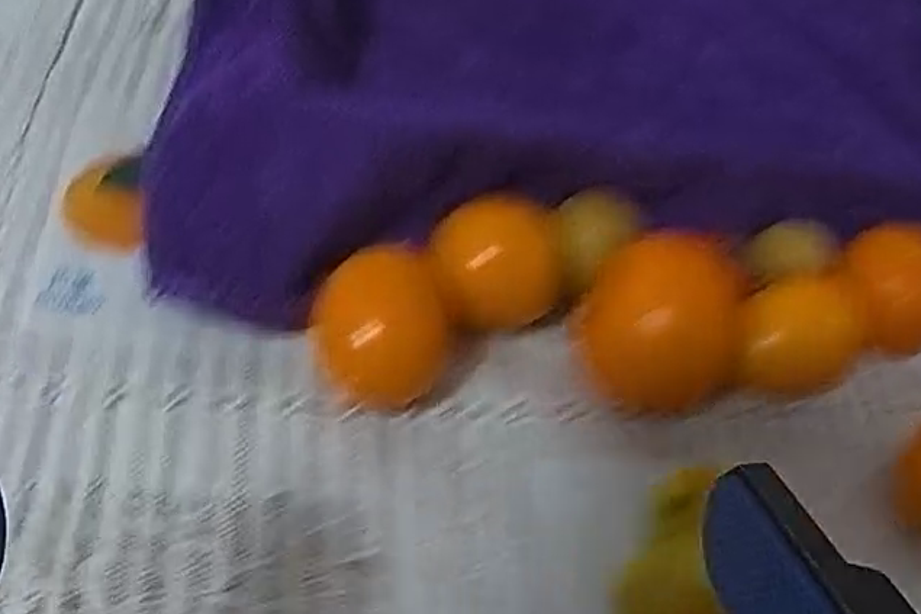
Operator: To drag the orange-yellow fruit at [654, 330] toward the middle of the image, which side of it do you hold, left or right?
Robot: left
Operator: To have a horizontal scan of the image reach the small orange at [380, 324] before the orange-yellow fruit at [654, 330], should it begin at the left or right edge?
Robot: left
